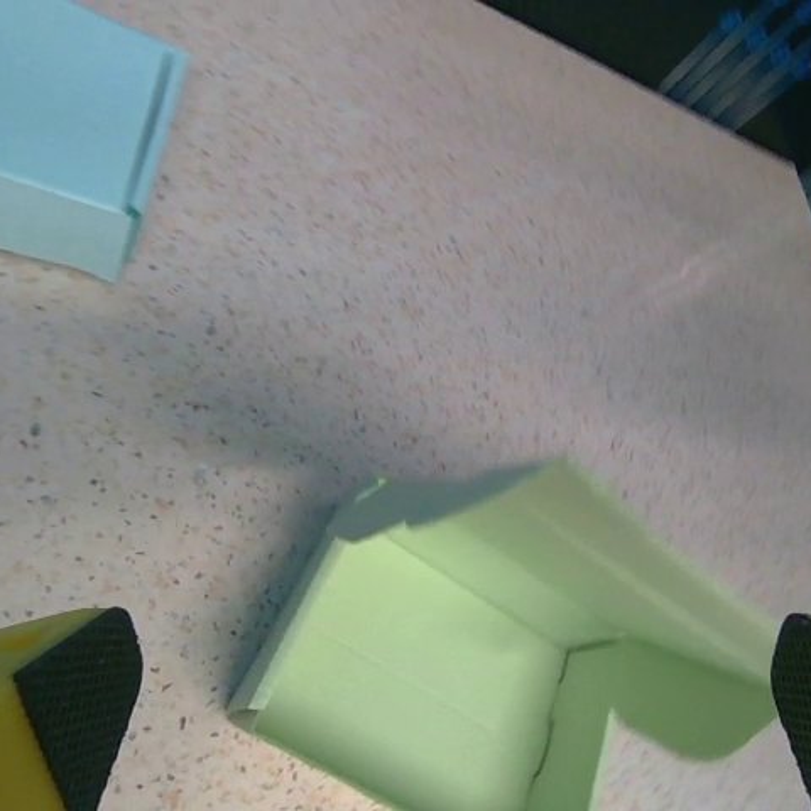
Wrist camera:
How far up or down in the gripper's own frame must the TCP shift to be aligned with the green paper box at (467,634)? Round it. 17 centimeters down
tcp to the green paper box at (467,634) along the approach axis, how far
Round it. 16 centimeters
